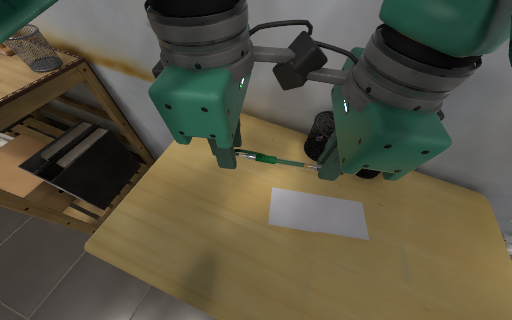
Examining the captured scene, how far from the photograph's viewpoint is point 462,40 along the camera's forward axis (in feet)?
0.28

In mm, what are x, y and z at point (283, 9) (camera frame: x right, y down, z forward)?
(48, -264, 321)

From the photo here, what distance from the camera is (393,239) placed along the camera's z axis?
0.37 m

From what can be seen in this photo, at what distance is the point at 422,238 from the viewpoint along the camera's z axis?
0.38m

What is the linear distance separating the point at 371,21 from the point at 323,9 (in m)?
0.08

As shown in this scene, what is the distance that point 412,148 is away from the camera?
11.7cm

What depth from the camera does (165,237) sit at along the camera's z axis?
13.39 inches

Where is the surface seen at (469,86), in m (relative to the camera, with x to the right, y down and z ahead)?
(0.361, -0.124, 0.309)

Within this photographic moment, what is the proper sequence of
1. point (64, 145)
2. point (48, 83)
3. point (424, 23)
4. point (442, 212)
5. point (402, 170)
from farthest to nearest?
1. point (64, 145)
2. point (48, 83)
3. point (442, 212)
4. point (402, 170)
5. point (424, 23)

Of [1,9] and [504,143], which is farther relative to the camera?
[504,143]

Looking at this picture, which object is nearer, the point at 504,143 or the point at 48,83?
the point at 504,143

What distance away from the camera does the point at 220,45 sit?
0.366 feet

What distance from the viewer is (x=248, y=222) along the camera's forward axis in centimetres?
36.7

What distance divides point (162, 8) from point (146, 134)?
3.133 feet

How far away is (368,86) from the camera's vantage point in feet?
0.41

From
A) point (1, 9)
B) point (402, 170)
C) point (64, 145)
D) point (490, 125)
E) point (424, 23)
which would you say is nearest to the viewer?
point (1, 9)

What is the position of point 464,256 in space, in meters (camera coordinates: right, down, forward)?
(0.416, 0.192, 0.365)

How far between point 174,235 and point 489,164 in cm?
67.7

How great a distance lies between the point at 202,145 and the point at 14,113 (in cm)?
54.7

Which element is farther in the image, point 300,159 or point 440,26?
point 300,159

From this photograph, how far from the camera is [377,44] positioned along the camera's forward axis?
0.12 m

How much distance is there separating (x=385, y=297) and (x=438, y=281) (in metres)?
0.12

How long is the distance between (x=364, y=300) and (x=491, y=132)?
0.40 m
